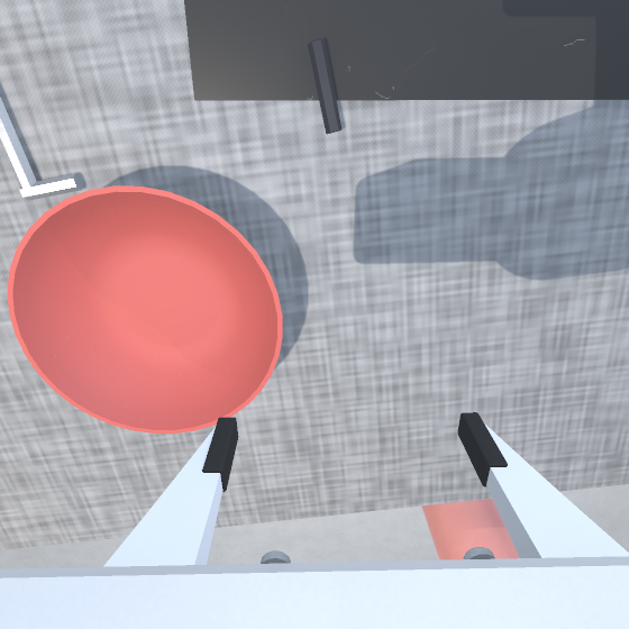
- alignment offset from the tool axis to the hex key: 18.0 cm to the left, then 5.8 cm up.
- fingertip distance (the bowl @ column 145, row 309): 20.7 cm.
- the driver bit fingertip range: 19.1 cm.
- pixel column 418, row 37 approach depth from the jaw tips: 17.2 cm.
